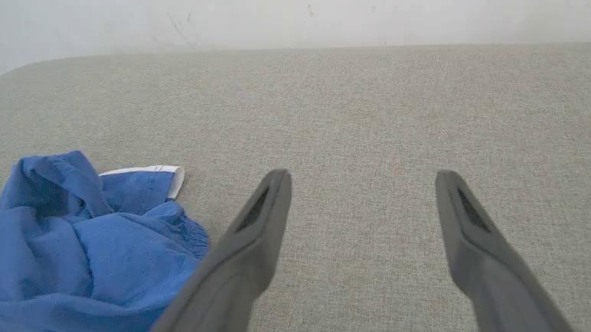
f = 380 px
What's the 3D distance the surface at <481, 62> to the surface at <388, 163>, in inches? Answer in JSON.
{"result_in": 8.0}
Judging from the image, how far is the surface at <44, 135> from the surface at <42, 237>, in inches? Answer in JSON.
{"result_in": 10.6}
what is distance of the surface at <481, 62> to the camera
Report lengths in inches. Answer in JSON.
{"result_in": 15.9}
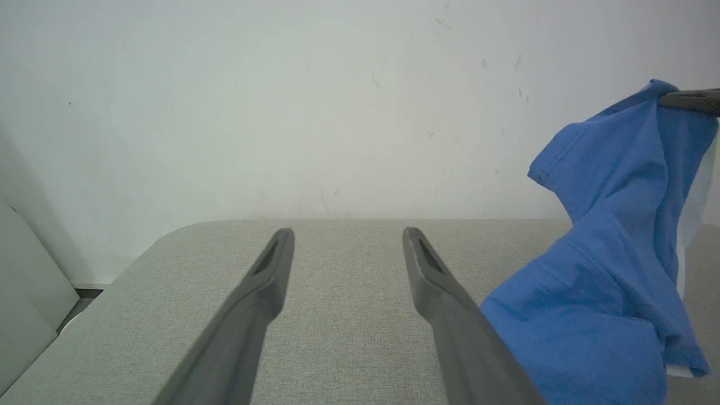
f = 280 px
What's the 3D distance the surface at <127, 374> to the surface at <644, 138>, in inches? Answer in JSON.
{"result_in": 20.3}
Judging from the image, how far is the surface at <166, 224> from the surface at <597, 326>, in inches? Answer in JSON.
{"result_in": 33.3}
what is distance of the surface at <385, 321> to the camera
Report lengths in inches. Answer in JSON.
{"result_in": 11.6}
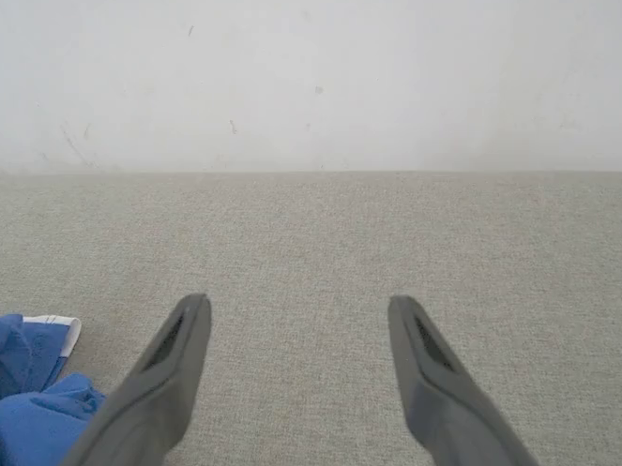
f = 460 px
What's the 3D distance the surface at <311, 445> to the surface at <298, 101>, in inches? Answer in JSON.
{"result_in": 18.3}
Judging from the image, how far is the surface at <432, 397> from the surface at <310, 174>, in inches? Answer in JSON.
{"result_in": 17.7}
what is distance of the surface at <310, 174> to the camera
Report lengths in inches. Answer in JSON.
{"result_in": 20.4}
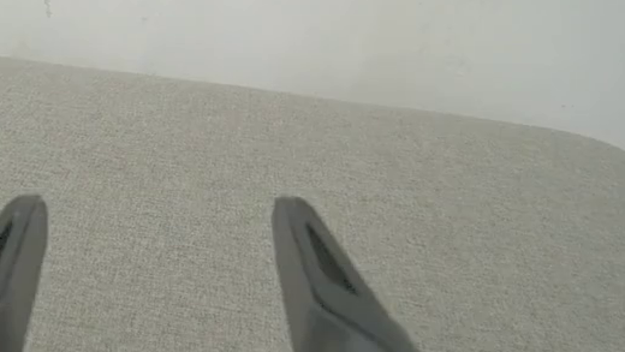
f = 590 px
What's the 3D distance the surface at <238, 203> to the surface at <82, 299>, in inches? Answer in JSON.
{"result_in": 4.6}
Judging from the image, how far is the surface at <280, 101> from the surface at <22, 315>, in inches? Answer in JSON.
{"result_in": 16.3}
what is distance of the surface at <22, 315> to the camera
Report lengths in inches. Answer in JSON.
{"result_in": 3.3}
